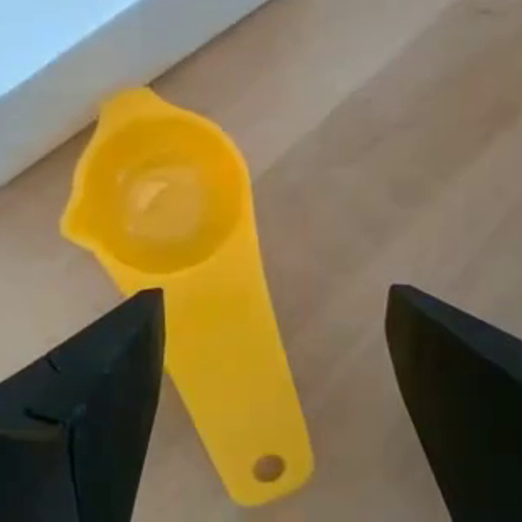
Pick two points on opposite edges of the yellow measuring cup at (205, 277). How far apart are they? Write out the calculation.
Physical size ≈ 12.1 cm
Opposite edges: (101, 114), (309, 440)
Size in pixels = √((309 - 101)² + (440 - 114)²) = 387 px
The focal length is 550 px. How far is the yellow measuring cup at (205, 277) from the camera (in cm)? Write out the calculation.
Depth = focal length × physical size / size in pixels = 550 × 12.1 / 387 = 17.2 cm
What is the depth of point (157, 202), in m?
0.177
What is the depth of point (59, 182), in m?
0.188
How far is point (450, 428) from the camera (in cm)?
8.1
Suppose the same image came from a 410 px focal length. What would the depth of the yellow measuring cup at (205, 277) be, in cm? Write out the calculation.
Depth = focal length × physical size / size in pixels = 410 × 12.1 / 387 = 12.8 cm
